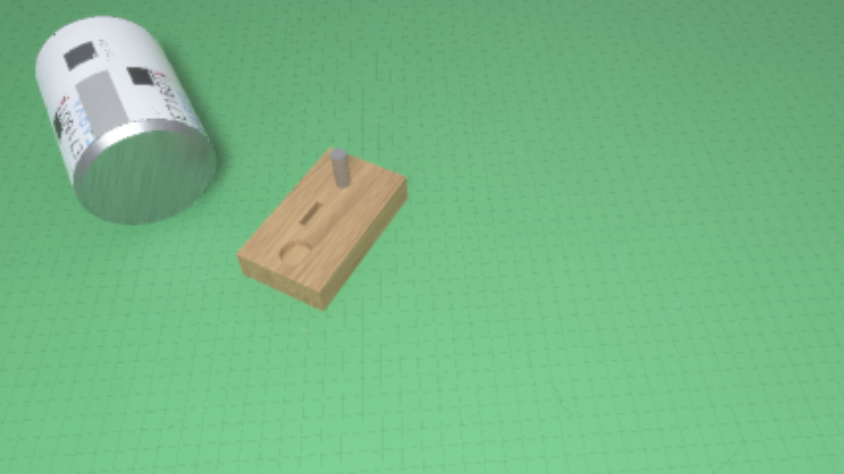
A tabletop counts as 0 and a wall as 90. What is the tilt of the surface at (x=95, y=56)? Approx. 0 degrees
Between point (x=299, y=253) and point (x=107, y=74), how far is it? Approx. 142 millimetres
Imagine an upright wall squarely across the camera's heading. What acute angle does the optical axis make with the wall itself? Approx. 38 degrees
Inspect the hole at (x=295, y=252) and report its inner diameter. Approx. 17 millimetres
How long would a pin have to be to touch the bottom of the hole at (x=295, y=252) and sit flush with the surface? Approx. 5 millimetres
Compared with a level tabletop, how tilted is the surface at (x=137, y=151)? Approx. 90 degrees
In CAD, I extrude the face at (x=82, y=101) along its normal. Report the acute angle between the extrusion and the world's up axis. Approx. 25 degrees
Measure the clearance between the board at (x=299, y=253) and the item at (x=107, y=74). Approx. 44 millimetres
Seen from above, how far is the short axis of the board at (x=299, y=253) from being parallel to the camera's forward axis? Approx. 61 degrees
